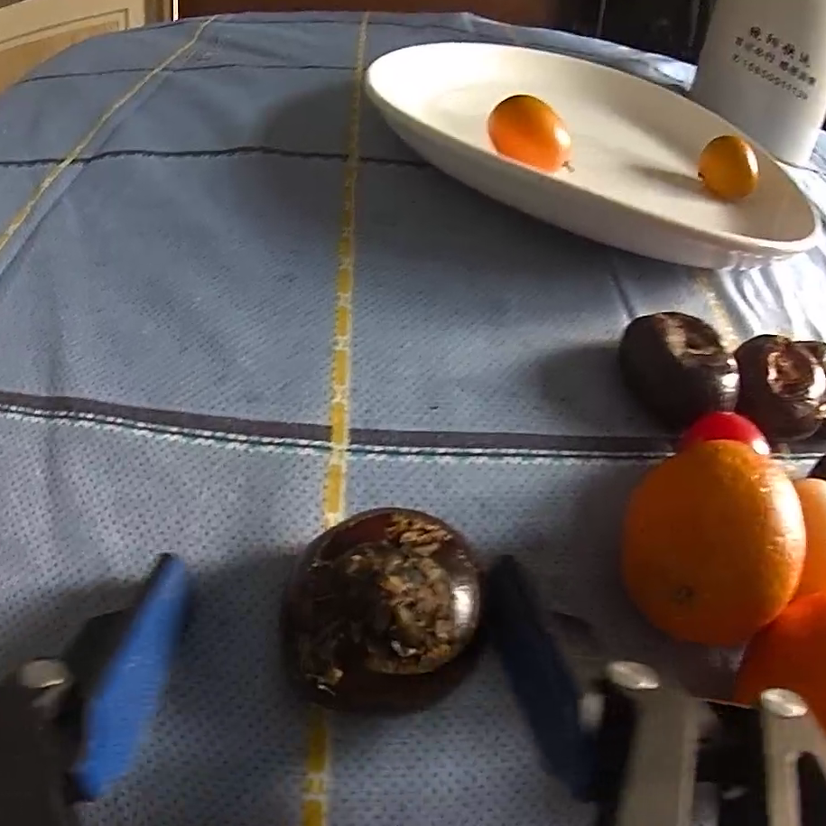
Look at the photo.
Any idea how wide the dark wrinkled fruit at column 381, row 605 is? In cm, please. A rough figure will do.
The dark wrinkled fruit at column 381, row 605: about 4 centimeters.
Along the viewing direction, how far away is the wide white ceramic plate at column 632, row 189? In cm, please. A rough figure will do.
Depth: 24 centimeters.
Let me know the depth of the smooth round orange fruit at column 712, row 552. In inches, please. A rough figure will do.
Looks like 4 inches.
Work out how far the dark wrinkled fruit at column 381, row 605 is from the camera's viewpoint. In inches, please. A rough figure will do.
That's 4 inches.
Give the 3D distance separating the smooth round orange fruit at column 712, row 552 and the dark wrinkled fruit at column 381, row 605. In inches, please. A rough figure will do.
I'd say 3 inches.
